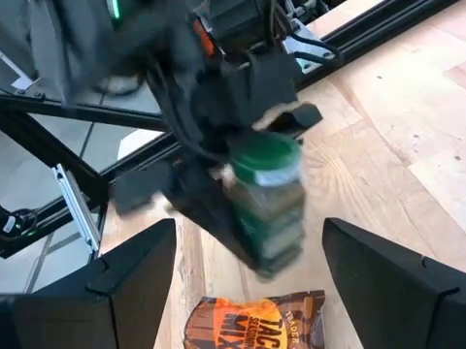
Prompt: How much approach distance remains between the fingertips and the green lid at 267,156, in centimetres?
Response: 8.9 cm from the fingertips.

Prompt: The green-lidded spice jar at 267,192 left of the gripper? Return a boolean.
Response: false

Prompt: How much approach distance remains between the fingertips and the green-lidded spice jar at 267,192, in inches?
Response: I'd say 3.3 in.

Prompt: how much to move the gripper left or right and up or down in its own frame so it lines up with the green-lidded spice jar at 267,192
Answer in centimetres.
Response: Move the gripper 2.0 cm right and 2.2 cm down.

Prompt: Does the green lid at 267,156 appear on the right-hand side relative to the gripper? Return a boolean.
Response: true

